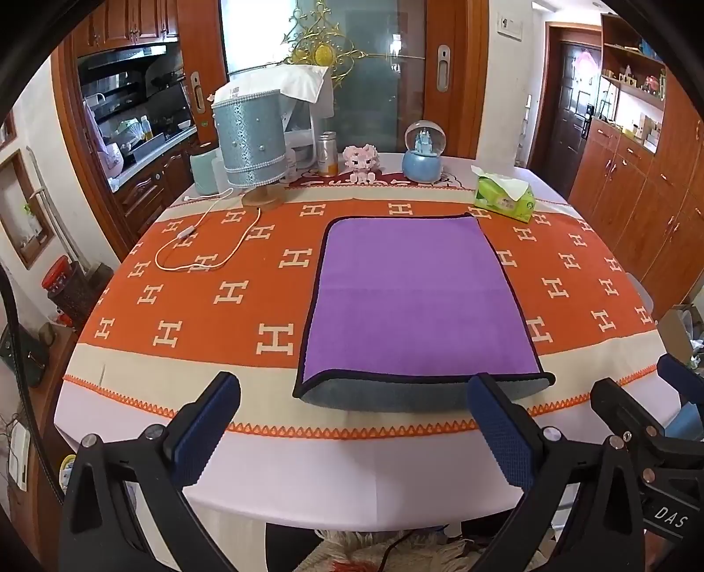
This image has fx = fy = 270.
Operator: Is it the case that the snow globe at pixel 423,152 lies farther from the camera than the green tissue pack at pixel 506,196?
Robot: Yes
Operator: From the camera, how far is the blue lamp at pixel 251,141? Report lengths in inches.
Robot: 15.9 in
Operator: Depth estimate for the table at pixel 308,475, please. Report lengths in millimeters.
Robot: 217 mm
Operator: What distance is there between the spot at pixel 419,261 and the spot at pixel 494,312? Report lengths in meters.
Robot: 0.135 m
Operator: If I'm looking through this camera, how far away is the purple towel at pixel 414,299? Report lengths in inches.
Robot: 13.8 in
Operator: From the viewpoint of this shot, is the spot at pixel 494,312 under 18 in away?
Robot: Yes
